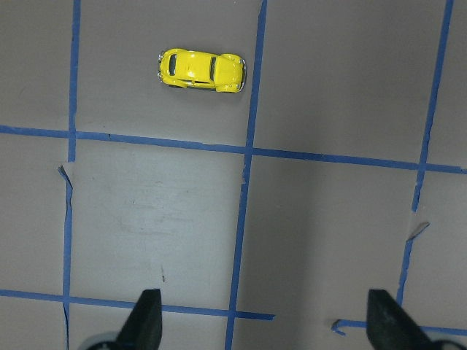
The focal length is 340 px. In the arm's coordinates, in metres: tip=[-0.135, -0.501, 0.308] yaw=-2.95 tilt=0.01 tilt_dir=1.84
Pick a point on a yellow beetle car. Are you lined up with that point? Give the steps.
Yellow beetle car: at (182, 68)
Going straight down, the gripper lands at: (244, 190)
Gap right in the picture: about -0.077 m
Gap up in the picture: about 0.160 m
Picture right, in the arm's axes = (cos(yaw), sin(yaw)) = (cos(-2.95), sin(-2.95)) = (-0.982, -0.190)
Picture up, in the arm's axes = (-sin(yaw), cos(yaw)) = (0.190, -0.982)
Move = gap right * picture right + gap up * picture up = -0.077 * (-0.982, -0.190) + 0.160 * (0.190, -0.982) = (0.106, -0.142) m
Goal = tip + move = (-0.135, -0.501) + (0.106, -0.142) = (-0.029, -0.643) m
Distance to move = sqrt(0.106^2 + (-0.142)^2) = 0.177 m
Lined up (within 0.02 m)? 0.177 >= 0.02, so no
